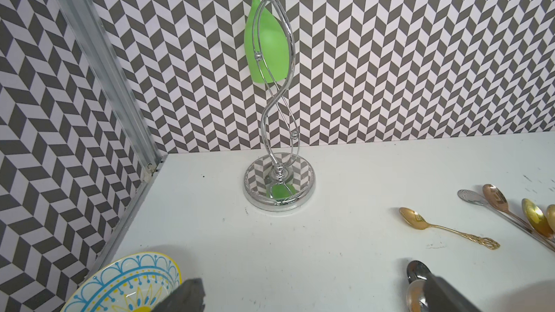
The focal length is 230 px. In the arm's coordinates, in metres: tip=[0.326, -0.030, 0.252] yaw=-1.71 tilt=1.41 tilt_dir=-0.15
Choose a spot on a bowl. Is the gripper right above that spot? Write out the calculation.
Bowl: at (111, 299)
Going straight down, the gripper lands: below the picture
Offset right in the picture ≈ -0.233 m
Offset up in the picture ≈ 0.085 m
Picture right, in the arm's axes = (cos(yaw), sin(yaw)) = (cos(-1.71), sin(-1.71)) = (-0.139, -0.990)
Picture up, in the arm's axes = (-sin(yaw), cos(yaw)) = (0.990, -0.139)
Move = offset right · picture right + offset up · picture up = -0.233 · (-0.139, -0.990) + 0.085 · (0.990, -0.139) = (0.117, 0.219) m
New position = tip + move = (0.326, -0.030) + (0.117, 0.219) = (0.443, 0.189) m
Length of the move = √(0.117² + 0.219²) = 0.248 m
Lined up (within 0.02 m)? 0.248 ≥ 0.02, so no
